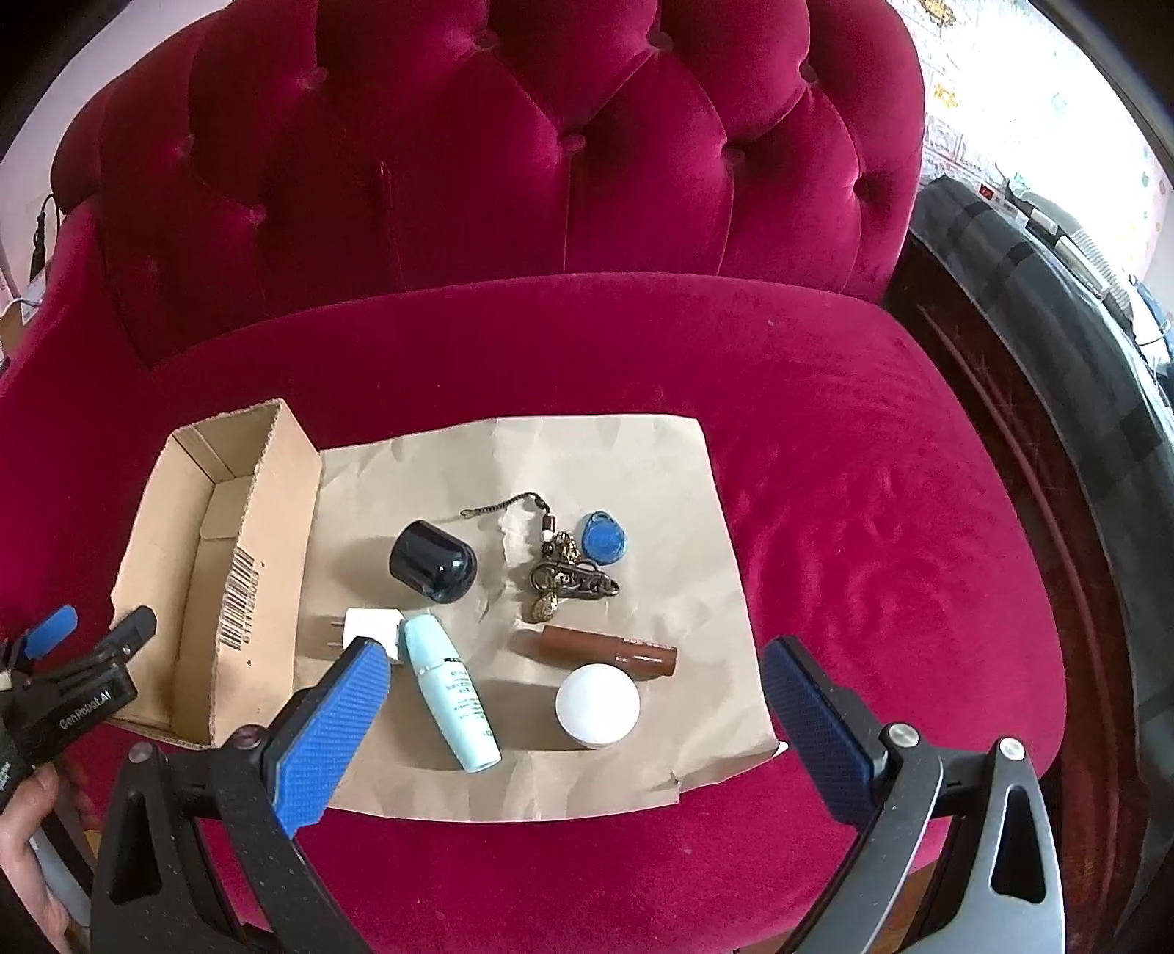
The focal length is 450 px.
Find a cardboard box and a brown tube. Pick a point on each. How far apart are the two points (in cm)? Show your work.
Cardboard box: at (213, 558), depth: about 24.3 cm
Brown tube: at (646, 660), depth: about 22.1 cm
Difference in the image plane: about 29.9 cm
Depth difference = 24.3 - 22.1 = 2.2 cm
Total distance = sqrt(difference in the image plane^2 + depth difference^2) = sqrt(29.9^2 + 2.2^2) = 30.0 cm
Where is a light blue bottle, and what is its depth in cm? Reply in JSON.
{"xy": [446, 684], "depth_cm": 20.2}
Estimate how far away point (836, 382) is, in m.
0.352
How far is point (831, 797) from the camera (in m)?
0.069
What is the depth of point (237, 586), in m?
0.174
